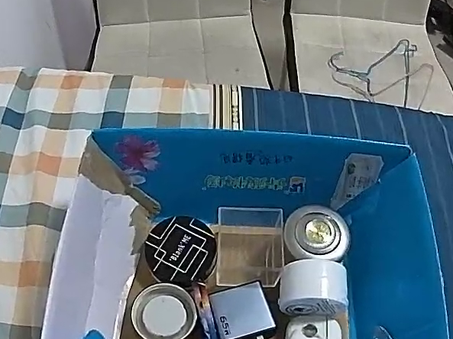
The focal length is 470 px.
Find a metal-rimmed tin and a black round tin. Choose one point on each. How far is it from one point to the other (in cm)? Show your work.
Metal-rimmed tin: at (164, 318), depth ≈ 43.7 cm
Black round tin: at (179, 248), depth ≈ 46.6 cm
Gap in the image plane ≈ 6.7 cm
Depth gap = 46.6 - 43.7 = 2.9 cm
Straight-line distance = √(gap in the image plane² + depth gap²) = √(6.7² + 2.9²) = 7.3 cm
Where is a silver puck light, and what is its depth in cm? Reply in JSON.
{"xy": [317, 233], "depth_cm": 43.8}
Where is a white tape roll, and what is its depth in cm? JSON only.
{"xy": [313, 288], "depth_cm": 40.7}
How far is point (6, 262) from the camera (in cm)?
50.2
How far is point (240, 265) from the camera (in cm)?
47.6
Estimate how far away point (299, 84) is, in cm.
97.1
